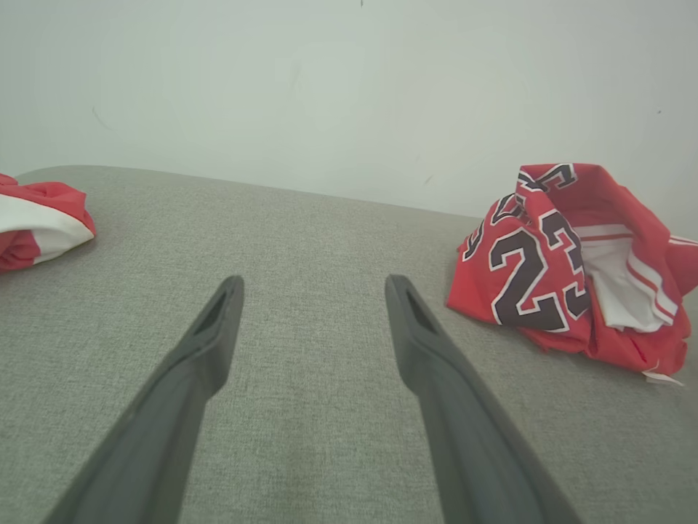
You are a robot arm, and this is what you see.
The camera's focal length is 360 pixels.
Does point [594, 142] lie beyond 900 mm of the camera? No.
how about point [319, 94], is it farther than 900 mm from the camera No.
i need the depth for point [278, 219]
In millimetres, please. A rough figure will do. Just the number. 361
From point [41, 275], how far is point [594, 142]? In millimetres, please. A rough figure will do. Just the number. 832
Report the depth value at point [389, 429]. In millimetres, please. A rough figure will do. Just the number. 195
